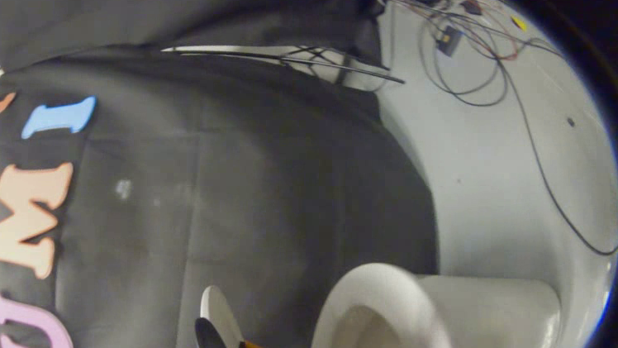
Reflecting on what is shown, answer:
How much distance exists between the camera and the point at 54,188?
18.02 inches

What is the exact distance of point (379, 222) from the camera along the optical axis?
0.65m

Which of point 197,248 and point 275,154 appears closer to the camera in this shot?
point 197,248

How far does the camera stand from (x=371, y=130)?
2.691 feet

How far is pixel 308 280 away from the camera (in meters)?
0.54

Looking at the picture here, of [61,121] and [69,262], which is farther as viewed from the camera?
[61,121]

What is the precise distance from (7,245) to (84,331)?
0.38 m

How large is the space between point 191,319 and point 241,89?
2.355ft

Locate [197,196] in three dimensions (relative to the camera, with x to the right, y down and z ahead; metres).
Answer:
(-0.246, 0.053, 0.556)

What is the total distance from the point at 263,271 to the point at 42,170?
69.7 cm

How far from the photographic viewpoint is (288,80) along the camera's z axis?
2.839ft

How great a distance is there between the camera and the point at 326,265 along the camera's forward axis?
0.56 m

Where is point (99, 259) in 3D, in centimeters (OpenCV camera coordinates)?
(-46.7, 20.8, 43.3)

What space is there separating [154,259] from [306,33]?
113.7 centimetres

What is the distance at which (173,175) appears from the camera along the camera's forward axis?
56.6 centimetres

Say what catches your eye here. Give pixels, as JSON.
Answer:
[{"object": "toilet lid", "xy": [221, 317]}]

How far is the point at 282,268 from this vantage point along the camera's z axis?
53.2 cm

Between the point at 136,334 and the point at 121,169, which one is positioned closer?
the point at 136,334
